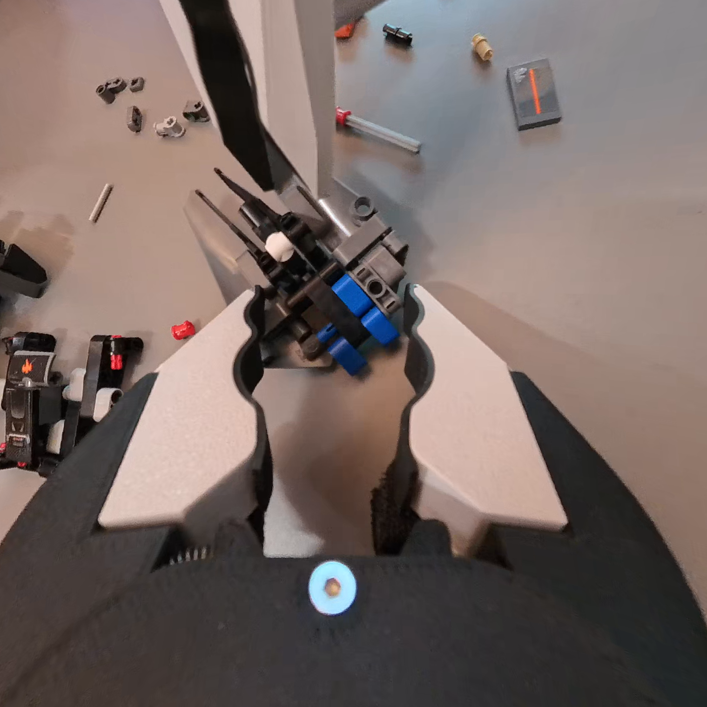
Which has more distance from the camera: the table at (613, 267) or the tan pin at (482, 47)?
That's the tan pin.
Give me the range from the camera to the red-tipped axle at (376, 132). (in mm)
Estimated at 166mm.
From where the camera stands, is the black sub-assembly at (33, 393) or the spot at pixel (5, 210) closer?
The black sub-assembly at (33, 393) is closer to the camera.
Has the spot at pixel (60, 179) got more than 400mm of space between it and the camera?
no
